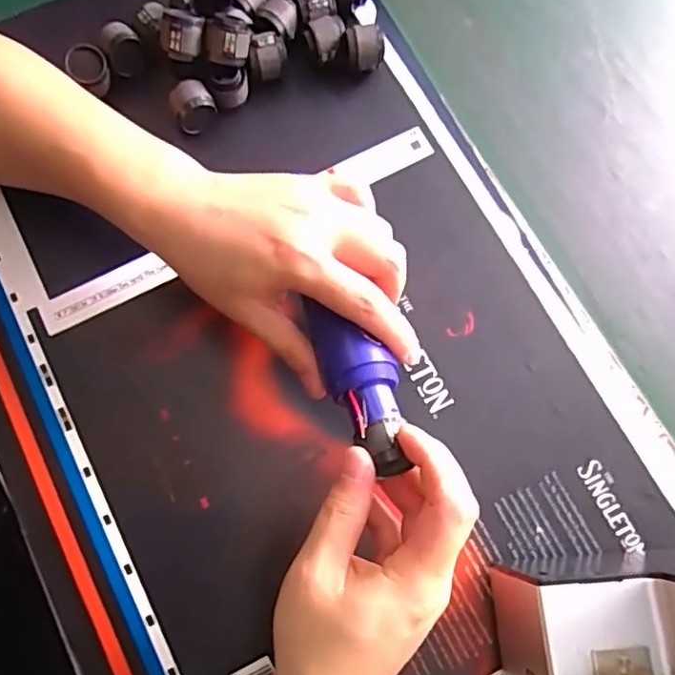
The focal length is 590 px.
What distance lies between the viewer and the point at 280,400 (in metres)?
0.37

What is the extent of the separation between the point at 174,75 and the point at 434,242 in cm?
21.4

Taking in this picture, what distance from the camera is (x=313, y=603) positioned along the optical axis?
263 mm

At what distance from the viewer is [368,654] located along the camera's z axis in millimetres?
257

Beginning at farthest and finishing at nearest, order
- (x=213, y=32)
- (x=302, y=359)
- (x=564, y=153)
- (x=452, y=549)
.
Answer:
1. (x=564, y=153)
2. (x=213, y=32)
3. (x=302, y=359)
4. (x=452, y=549)

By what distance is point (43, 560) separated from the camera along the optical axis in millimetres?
340

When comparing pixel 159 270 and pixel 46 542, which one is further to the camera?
pixel 159 270

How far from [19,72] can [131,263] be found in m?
0.13

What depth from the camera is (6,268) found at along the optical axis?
38.6 cm

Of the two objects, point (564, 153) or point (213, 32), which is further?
point (564, 153)

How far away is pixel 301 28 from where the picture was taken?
43.0 centimetres

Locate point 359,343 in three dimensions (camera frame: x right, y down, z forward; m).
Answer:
(0.011, 0.004, 0.313)

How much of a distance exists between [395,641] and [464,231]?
0.26m

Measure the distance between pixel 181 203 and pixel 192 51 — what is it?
5.68 inches

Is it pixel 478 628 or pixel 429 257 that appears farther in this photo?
pixel 429 257

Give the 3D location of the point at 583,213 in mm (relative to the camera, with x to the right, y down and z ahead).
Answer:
(173, -87, 440)

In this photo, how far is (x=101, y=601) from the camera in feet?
1.09

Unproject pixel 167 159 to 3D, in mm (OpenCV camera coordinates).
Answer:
(-97, -100, 332)

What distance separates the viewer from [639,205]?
44.3cm

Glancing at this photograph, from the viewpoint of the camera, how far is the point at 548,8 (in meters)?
0.48

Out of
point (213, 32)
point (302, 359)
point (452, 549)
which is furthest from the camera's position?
point (213, 32)

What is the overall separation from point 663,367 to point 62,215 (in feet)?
1.38

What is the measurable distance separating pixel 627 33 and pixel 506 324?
0.833 ft
